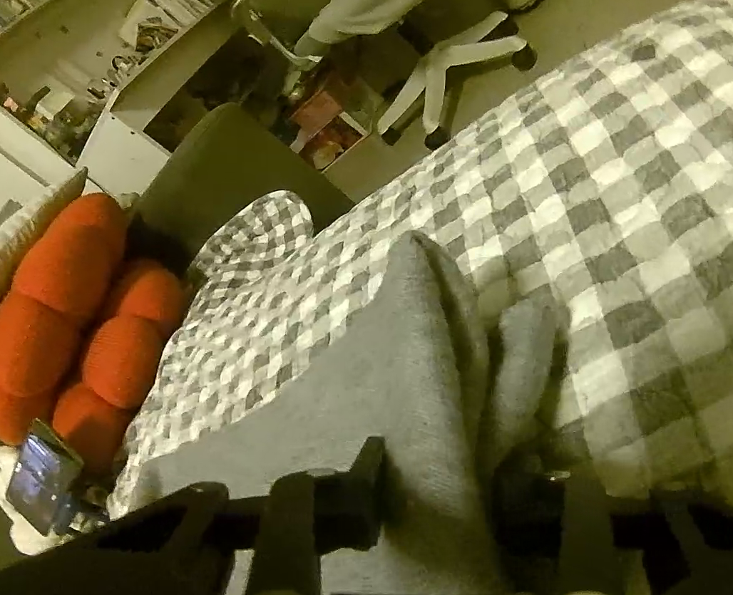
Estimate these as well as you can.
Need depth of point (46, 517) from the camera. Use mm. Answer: 530
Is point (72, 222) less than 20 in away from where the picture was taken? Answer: nope
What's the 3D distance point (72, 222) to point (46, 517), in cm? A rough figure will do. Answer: 38
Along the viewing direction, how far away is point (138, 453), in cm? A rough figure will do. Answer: 49
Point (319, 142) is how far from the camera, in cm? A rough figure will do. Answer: 201
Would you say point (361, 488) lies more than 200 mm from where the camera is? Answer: nope
